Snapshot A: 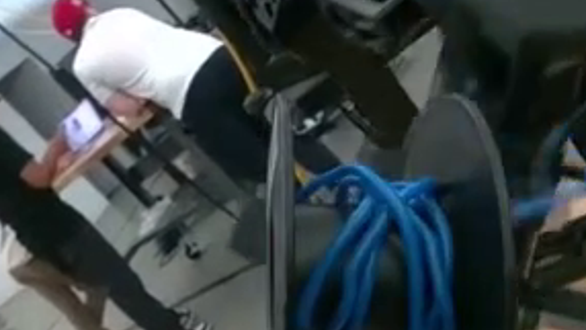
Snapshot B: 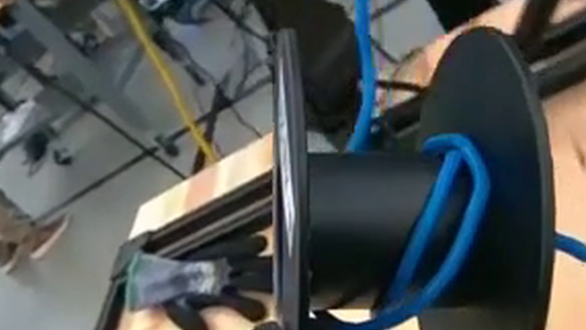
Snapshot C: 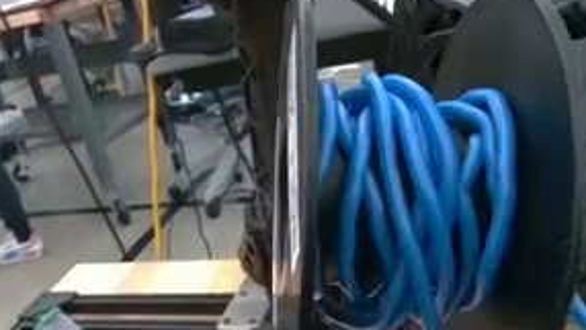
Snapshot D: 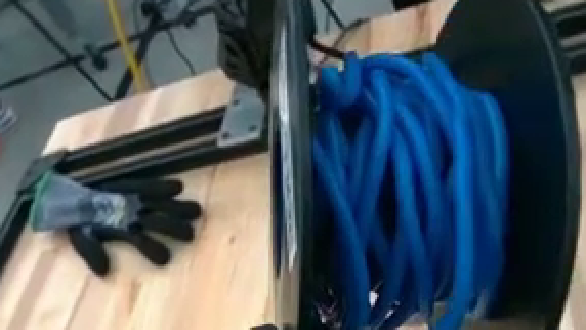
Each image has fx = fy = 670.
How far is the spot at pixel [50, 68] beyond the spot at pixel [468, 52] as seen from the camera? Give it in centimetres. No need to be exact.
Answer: 293
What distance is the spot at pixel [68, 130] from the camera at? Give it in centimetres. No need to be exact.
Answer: 90
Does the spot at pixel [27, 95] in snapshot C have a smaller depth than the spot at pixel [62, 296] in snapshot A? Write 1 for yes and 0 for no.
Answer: 0
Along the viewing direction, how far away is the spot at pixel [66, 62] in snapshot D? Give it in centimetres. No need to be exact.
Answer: 303
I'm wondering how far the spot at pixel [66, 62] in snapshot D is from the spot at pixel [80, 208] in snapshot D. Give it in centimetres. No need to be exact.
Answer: 252
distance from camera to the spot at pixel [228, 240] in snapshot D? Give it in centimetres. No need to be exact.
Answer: 61
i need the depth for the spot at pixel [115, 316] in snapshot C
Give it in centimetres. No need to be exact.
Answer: 80
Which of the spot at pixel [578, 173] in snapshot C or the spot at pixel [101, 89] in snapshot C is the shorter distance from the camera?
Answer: spot at pixel [578, 173] in snapshot C
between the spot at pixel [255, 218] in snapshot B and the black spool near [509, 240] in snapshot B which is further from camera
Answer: spot at pixel [255, 218] in snapshot B
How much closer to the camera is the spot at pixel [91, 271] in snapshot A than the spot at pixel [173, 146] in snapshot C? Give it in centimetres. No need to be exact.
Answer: 53
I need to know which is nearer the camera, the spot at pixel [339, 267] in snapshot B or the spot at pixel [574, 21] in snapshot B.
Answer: spot at pixel [339, 267] in snapshot B
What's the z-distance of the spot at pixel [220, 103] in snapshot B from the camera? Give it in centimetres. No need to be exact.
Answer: 283
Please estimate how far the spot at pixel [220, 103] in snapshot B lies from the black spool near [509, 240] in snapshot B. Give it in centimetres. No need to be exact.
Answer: 275
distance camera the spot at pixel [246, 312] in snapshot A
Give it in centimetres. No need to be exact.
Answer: 293
